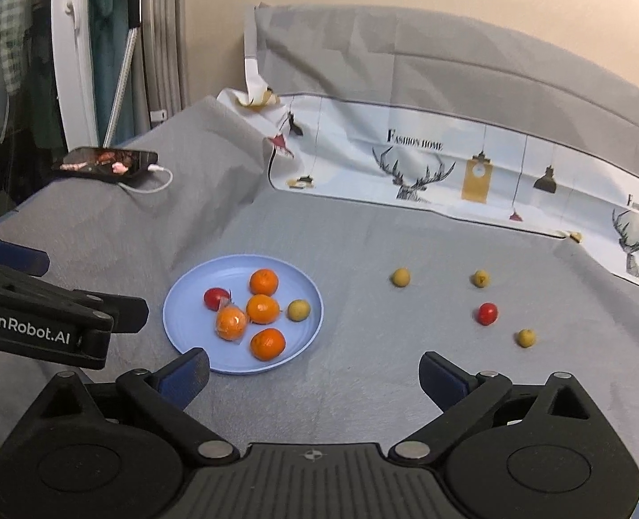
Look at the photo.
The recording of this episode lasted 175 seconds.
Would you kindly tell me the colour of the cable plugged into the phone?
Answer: The cable is white.
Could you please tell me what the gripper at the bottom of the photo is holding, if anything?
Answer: The gripper is open and isn't holding anything.
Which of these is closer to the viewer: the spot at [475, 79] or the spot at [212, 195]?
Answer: the spot at [212, 195]
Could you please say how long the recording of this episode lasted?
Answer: 175 seconds
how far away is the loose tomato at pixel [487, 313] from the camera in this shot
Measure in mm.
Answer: 424 mm
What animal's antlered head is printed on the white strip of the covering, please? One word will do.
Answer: Deer
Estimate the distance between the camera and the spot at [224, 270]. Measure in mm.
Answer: 464 mm
